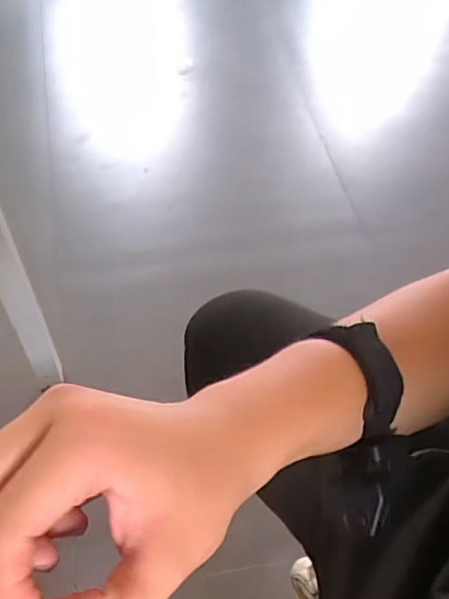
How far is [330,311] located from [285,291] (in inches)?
5.44

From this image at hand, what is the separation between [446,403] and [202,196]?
47.19 inches

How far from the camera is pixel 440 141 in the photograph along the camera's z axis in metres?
1.48

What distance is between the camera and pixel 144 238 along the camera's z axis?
149.8cm

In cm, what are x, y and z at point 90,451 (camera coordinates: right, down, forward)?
(-4.4, 5.0, 17.0)

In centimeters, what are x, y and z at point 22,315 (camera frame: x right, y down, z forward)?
(-36.8, 3.6, 99.1)

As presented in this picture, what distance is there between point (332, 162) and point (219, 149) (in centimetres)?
28.2

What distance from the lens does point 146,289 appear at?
1.50m

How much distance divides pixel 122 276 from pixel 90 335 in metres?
0.18

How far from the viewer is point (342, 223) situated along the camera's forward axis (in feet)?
4.92

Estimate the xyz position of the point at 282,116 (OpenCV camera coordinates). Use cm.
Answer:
(13.5, -43.8, 162.0)

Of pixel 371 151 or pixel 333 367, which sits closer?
pixel 333 367

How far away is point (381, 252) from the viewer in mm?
1548

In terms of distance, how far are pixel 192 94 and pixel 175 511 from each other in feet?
5.03

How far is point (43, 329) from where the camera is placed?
1042 millimetres

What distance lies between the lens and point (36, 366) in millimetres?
1084

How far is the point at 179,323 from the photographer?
152.5 cm

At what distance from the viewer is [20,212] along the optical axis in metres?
1.43

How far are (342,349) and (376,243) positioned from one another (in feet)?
4.18
